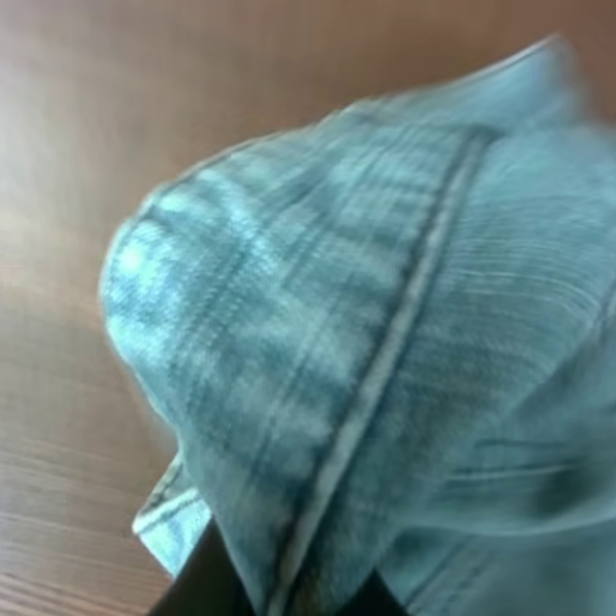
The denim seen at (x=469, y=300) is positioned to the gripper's right.
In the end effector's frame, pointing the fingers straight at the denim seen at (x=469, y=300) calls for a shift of 3.4 in right and 1.5 in down.
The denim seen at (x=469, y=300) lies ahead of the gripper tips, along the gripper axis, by 6.6 in.
